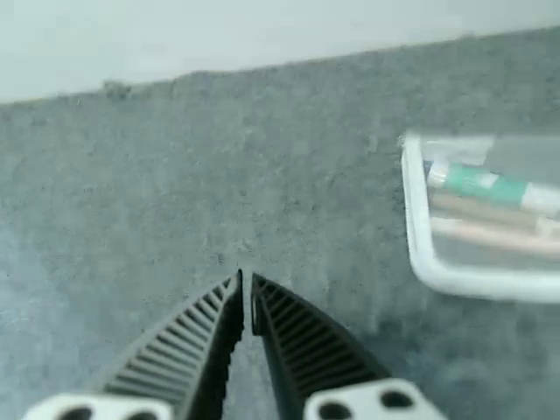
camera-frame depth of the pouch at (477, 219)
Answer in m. 0.245 m or so.
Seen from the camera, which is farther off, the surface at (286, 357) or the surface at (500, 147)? The surface at (500, 147) is the more distant one.
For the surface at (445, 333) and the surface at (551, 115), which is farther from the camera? That would be the surface at (551, 115).
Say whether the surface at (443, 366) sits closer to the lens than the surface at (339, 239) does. Yes
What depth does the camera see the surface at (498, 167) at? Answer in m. Approximately 0.263 m.
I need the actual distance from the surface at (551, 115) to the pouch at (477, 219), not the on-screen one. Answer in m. Just about 0.114 m.
